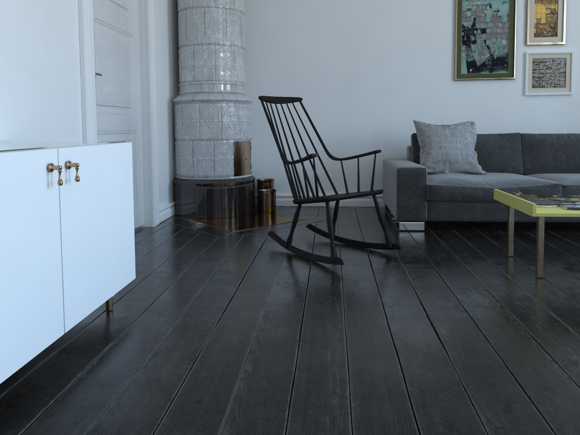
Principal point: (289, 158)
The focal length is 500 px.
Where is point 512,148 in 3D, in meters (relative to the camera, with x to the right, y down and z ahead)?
(1.94, -0.09, 4.36)

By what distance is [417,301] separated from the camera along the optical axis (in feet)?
7.41

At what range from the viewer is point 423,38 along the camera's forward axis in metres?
4.75

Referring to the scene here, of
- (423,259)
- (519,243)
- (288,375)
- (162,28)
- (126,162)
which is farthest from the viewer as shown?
(162,28)

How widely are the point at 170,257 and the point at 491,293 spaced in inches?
72.0

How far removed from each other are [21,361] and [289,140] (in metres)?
3.67

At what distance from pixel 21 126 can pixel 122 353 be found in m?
1.20

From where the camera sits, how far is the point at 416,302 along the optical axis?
2250 millimetres

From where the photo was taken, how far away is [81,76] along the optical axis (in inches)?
113

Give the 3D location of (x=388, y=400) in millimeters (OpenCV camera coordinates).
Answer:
(286, 703, 1446)

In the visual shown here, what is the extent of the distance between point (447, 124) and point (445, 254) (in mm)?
2031

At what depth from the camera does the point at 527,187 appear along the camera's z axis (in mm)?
3624

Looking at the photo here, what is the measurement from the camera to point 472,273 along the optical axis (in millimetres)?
2677

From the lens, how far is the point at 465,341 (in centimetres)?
184

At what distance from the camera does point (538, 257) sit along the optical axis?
8.44ft

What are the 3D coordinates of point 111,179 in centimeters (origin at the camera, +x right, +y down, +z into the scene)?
(-71, 8, 199)

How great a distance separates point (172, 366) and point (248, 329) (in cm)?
38

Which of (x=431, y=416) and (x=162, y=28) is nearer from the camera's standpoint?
(x=431, y=416)

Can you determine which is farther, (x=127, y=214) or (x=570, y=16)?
(x=570, y=16)

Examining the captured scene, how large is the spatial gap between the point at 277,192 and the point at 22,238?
3601 mm

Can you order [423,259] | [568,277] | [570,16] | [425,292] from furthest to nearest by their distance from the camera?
1. [570,16]
2. [423,259]
3. [568,277]
4. [425,292]

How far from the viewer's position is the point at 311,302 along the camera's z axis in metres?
2.26
